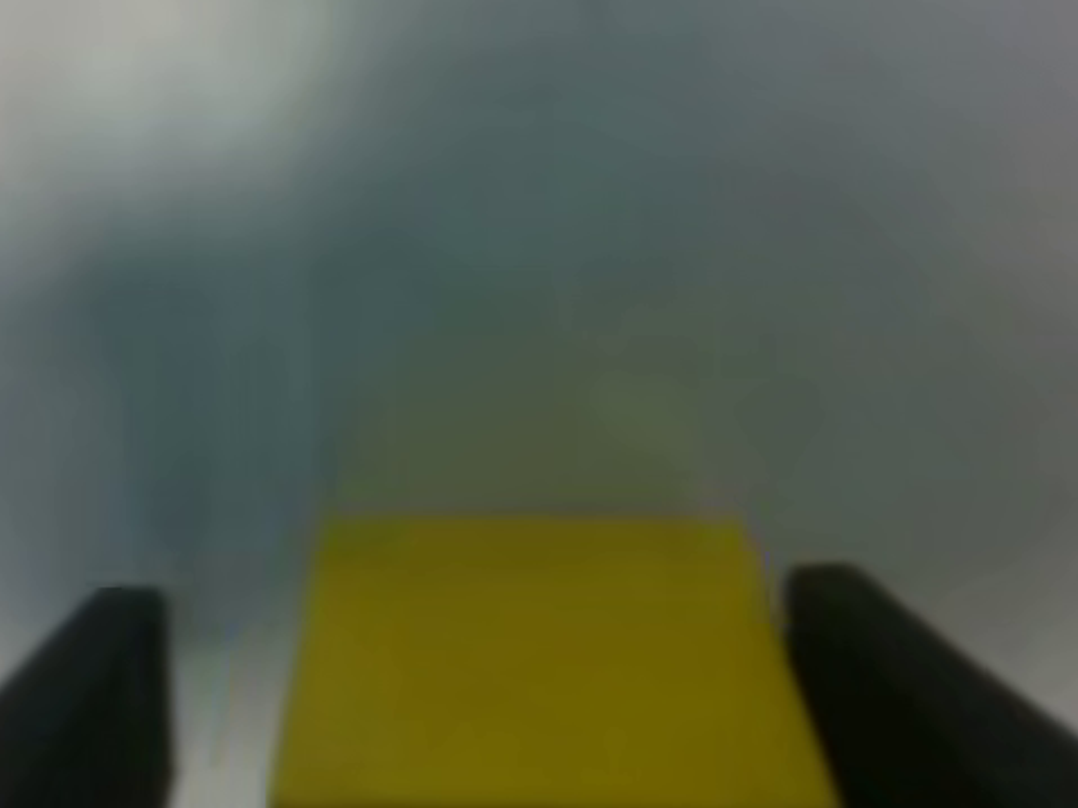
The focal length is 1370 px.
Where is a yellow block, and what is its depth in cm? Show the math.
Location: (523, 676)
Edges: (295, 678), (791, 678)
Size in pixels = 791 - 295 = 496 px
Physical size ≈ 3.9 cm
Depth = focal length · physical size / size in pixels = 1370 · 3.9 / 496 = 10.8 cm
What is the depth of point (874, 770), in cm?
9.8
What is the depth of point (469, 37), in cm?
11.7
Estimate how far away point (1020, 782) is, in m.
0.082
